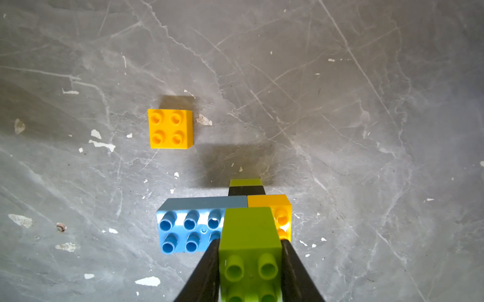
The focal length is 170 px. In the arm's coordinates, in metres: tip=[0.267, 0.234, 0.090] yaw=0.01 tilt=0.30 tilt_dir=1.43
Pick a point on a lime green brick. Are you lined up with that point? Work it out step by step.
Lime green brick: at (249, 248)
Spot straight below the gripper: (249, 247)
Error right in the picture ≈ -0.001 m
Error up in the picture ≈ 0.012 m
Picture right, in the arm's axes = (cos(yaw), sin(yaw)) = (cos(0.01), sin(0.01)) = (1.000, 0.010)
Picture up, in the arm's axes = (-sin(yaw), cos(yaw)) = (-0.010, 1.000)
Move = error right × picture right + error up × picture up = -0.001 × (1.000, 0.010) + 0.012 × (-0.010, 1.000) = (-0.001, 0.012) m
Target = tip + move = (0.267, 0.234) + (-0.001, 0.012) = (0.266, 0.246) m
Distance to move = √((-0.001)² + 0.012²) = 0.012 m
Lined up (within 0.02 m)? 0.012 < 0.02, so yes
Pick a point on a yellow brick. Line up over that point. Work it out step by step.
Yellow brick: at (170, 123)
Spot straight below the gripper: (249, 247)
Error right in the picture ≈ -0.064 m
Error up in the picture ≈ 0.064 m
Picture right, in the arm's axes = (cos(yaw), sin(yaw)) = (cos(0.01), sin(0.01)) = (1.000, 0.010)
Picture up, in the arm's axes = (-sin(yaw), cos(yaw)) = (-0.010, 1.000)
Move = error right × picture right + error up × picture up = -0.064 × (1.000, 0.010) + 0.064 × (-0.010, 1.000) = (-0.065, 0.063) m
Target = tip + move = (0.267, 0.234) + (-0.065, 0.063) = (0.202, 0.297) m
Distance to move = √((-0.065)² + 0.063²) = 0.091 m
Lined up to begin with (within 0.02 m)? 0.091 ≥ 0.02, so no
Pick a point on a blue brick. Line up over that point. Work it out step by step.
Blue brick: at (189, 218)
Spot straight below the gripper: (249, 247)
Error right in the picture ≈ -0.041 m
Error up in the picture ≈ 0.002 m
Picture right, in the arm's axes = (cos(yaw), sin(yaw)) = (cos(0.01), sin(0.01)) = (1.000, 0.010)
Picture up, in the arm's axes = (-sin(yaw), cos(yaw)) = (-0.010, 1.000)
Move = error right × picture right + error up × picture up = -0.041 × (1.000, 0.010) + 0.002 × (-0.010, 1.000) = (-0.041, 0.002) m
Target = tip + move = (0.267, 0.234) + (-0.041, 0.002) = (0.226, 0.236) m
Distance to move = √((-0.041)² + 0.002²) = 0.041 m
Lined up to begin with (within 0.02 m)? 0.041 ≥ 0.02, so no
